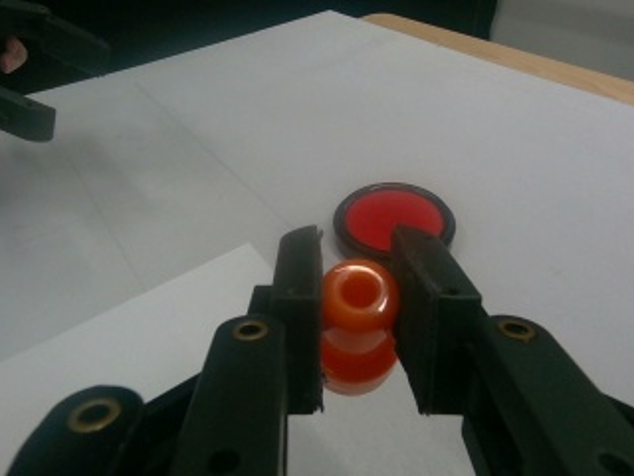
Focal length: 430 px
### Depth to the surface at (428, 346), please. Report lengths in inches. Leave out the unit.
3.0

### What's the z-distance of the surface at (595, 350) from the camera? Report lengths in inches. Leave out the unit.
7.5

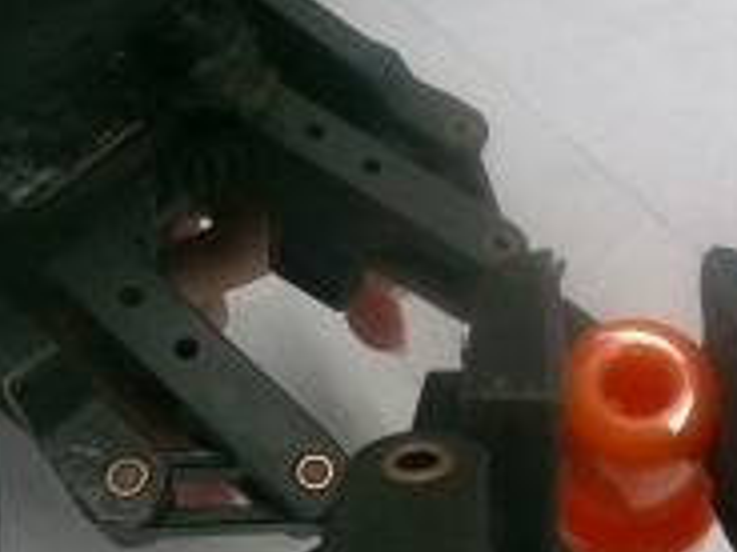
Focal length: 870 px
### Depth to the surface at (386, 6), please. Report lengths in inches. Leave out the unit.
17.4

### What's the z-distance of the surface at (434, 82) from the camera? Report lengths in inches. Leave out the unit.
14.5

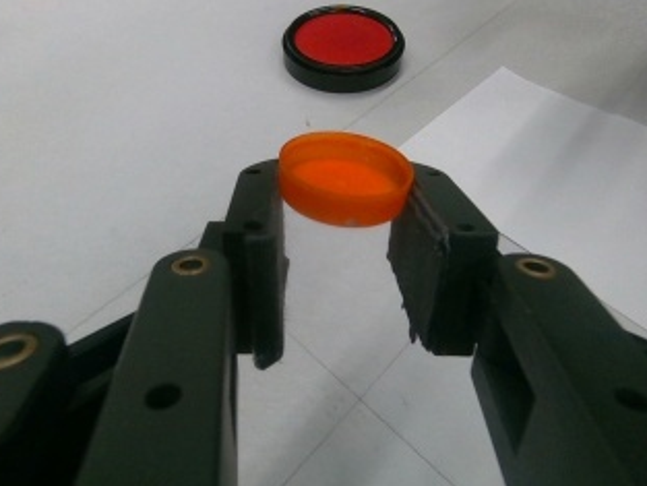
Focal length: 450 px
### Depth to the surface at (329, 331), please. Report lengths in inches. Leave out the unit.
6.5

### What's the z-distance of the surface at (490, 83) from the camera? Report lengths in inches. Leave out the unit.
9.9

